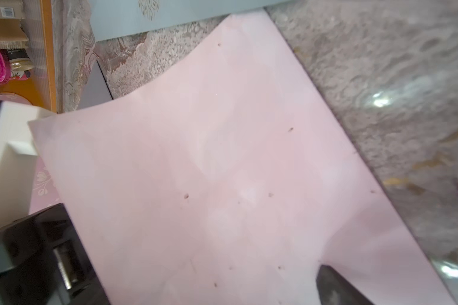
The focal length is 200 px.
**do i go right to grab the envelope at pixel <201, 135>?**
no

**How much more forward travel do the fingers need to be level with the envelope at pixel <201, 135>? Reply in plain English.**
The remaining forward travel before the fingers are even with the envelope at pixel <201, 135> is 4.9 centimetres.

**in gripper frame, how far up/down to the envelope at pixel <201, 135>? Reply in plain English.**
In the end effector's frame, the vertical correction needed to align with the envelope at pixel <201, 135> is 4.9 centimetres up.

